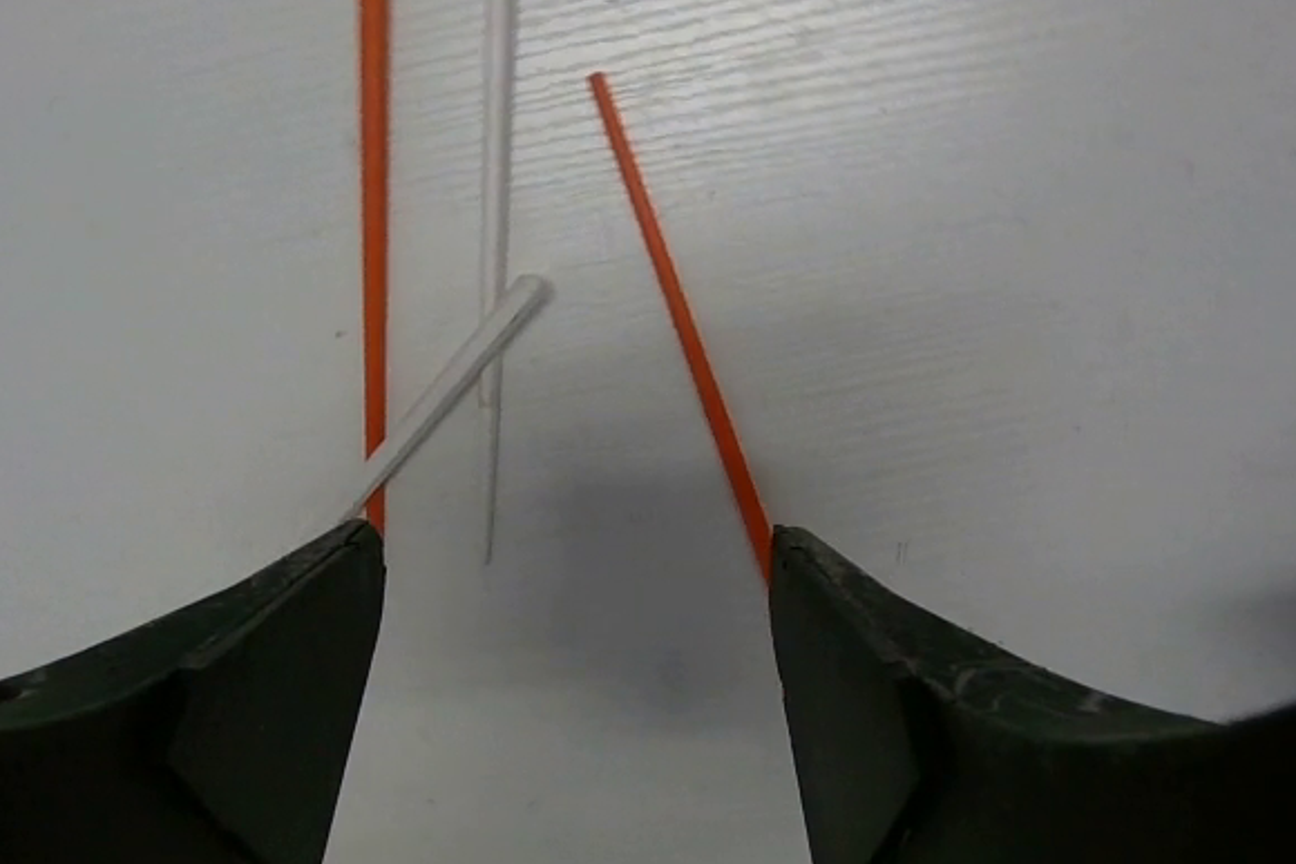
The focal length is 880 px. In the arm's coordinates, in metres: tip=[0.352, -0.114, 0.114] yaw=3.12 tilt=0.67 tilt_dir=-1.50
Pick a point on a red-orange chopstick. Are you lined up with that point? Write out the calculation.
Red-orange chopstick: at (727, 445)
Spot straight below the gripper: (616, 424)
Gap right in the image ≈ 0.031 m
Gap up in the image ≈ -0.004 m
Image right, in the arm's axes = (cos(yaw), sin(yaw)) = (cos(3.12), sin(3.12)) = (-1.000, 0.022)
Image up, in the arm's axes = (-sin(yaw), cos(yaw)) = (-0.022, -1.000)
Move = gap right · image right + gap up · image up = 0.031 · (-1.000, 0.022) + (-0.004) · (-0.022, -1.000) = (-0.031, 0.005) m
Target = tip + move = (0.352, -0.114) + (-0.031, 0.005) = (0.321, -0.109) m
Length of the move = √((-0.031)² + 0.005²) = 0.031 m
Lined up (within 0.02 m)? 0.031 ≥ 0.02, so no
